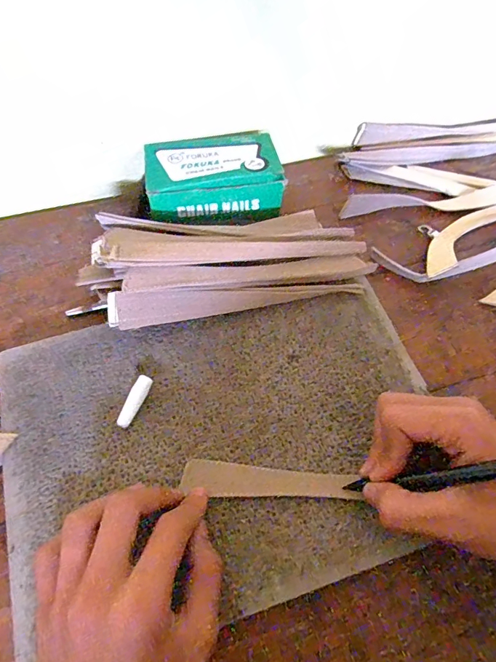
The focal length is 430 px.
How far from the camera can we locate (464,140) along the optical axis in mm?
472

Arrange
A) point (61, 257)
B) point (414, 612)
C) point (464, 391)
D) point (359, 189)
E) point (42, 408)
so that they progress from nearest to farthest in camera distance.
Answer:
point (414, 612) → point (42, 408) → point (464, 391) → point (61, 257) → point (359, 189)

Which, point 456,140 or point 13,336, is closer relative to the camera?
point 13,336

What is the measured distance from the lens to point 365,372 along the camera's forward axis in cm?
31.8

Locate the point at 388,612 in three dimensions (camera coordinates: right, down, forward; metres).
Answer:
(0.085, 0.171, 0.259)

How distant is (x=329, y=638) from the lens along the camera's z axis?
9.94 inches

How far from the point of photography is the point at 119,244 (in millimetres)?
314

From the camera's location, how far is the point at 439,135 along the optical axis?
1.564 feet

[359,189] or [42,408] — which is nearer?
[42,408]

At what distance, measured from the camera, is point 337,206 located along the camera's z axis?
1.390ft

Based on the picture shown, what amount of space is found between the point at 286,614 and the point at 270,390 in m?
0.137

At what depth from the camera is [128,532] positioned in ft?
0.714

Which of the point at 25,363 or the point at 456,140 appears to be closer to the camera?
the point at 25,363

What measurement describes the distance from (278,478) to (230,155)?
0.277m

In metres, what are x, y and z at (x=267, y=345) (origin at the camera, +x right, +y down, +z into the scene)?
(0.015, 0.011, 0.327)

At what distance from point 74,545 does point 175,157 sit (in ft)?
1.029

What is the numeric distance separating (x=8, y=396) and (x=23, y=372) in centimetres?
1.9

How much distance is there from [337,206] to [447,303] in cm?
14.1

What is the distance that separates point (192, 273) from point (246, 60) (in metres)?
0.693

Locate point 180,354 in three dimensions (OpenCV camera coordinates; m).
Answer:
(-0.051, 0.018, 0.319)

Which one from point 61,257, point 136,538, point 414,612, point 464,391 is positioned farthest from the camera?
point 61,257

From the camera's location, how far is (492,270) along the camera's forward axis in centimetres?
38.4

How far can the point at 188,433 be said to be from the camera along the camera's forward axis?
290mm
